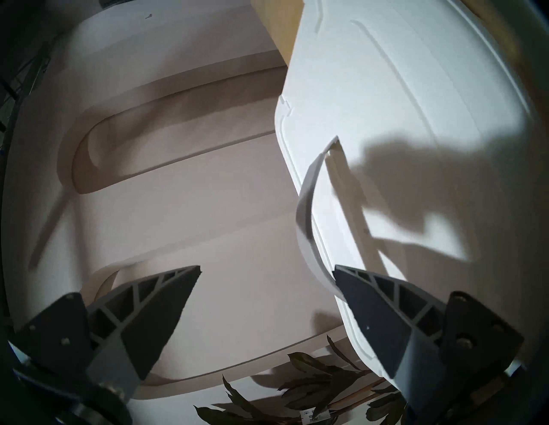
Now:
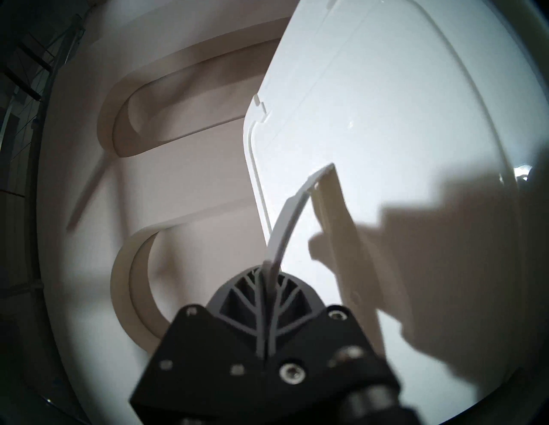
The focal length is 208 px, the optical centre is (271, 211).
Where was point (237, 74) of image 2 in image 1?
[198, 110]
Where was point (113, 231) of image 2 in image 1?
[73, 270]
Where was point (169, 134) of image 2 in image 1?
[129, 168]
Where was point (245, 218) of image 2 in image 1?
[209, 252]
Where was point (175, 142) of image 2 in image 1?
[135, 179]
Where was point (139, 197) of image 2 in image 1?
[98, 235]
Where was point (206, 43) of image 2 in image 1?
[168, 79]
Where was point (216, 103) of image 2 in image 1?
[177, 138]
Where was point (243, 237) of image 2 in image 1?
[207, 271]
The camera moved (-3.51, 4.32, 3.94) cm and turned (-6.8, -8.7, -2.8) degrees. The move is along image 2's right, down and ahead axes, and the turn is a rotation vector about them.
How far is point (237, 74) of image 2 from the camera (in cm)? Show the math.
Same point in image 1: (198, 110)
Lens distortion: too large to triangulate
Depth by eye ≈ 153.4 cm
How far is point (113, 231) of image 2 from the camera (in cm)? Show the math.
Same point in image 1: (73, 270)
Lens distortion: too large to triangulate
Depth by eye ≈ 123.2 cm
